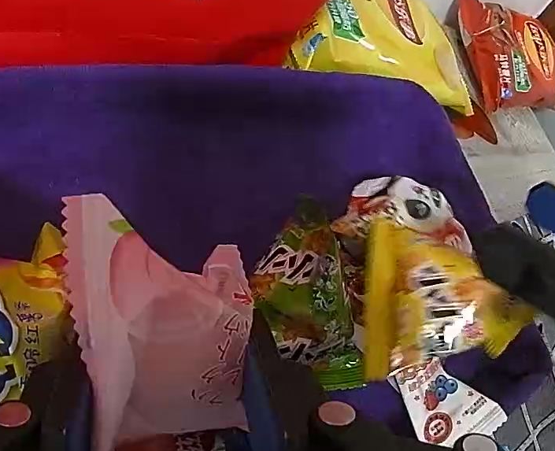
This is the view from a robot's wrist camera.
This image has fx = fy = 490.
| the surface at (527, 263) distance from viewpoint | 13 cm |
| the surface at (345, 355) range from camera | 19 cm |
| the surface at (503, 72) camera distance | 41 cm |
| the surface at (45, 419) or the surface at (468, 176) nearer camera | the surface at (45, 419) |
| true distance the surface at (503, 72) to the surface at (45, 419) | 47 cm |
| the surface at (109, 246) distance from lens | 11 cm |
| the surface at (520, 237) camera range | 13 cm |
